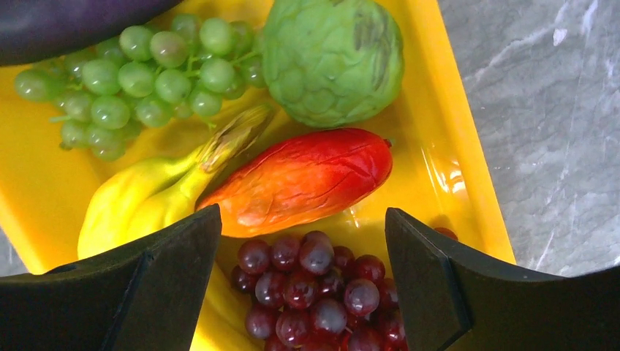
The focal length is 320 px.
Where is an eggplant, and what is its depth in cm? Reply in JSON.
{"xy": [48, 27], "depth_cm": 15.1}
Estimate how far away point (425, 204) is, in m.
0.21
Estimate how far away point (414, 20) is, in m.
0.13
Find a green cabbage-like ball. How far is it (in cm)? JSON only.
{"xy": [332, 44], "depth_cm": 12.6}
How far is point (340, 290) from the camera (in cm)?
18.2
